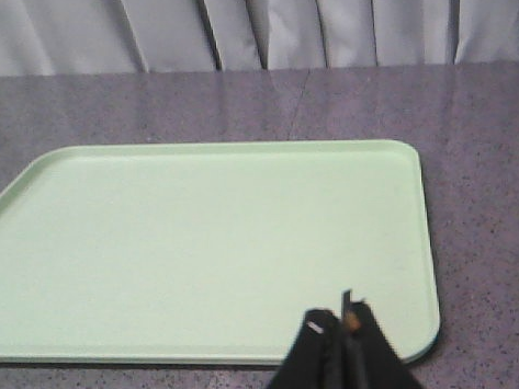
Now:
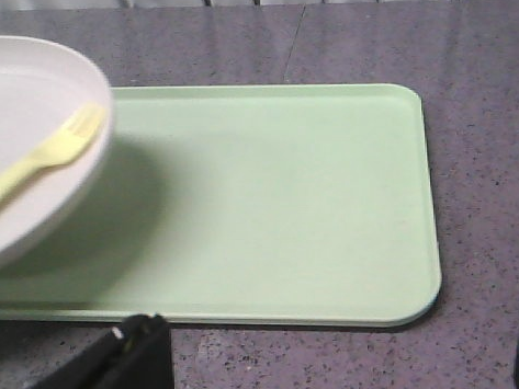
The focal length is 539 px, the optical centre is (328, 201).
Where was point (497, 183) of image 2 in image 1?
[492, 231]
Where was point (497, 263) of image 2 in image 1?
[493, 306]
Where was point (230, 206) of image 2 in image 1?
[239, 254]
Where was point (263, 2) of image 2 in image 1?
[271, 67]
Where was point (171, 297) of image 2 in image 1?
[181, 340]
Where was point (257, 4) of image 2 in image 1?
[265, 69]
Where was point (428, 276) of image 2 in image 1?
[428, 319]
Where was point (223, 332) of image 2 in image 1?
[232, 373]
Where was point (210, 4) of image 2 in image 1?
[221, 69]
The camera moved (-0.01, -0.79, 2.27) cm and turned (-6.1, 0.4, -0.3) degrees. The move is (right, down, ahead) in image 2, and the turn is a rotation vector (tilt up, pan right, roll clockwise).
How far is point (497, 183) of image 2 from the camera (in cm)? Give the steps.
Match in image 1: (492, 231)
Lens distortion: small
Corrected for the turn = (492, 231) rotated by (6.1, -0.4, 0.3) degrees = (488, 174)
Shift in x = 488 - 497 = -9 px, too small to triangulate
Estimated depth: about 39.8 cm
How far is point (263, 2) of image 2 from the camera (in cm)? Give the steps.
Match in image 1: (271, 67)
Lens distortion: small
Corrected for the turn = (271, 67) rotated by (6.1, -0.4, 0.3) degrees = (266, 4)
Shift in x = 266 - 263 = 3 px, too small to triangulate
Estimated depth: about 69.6 cm
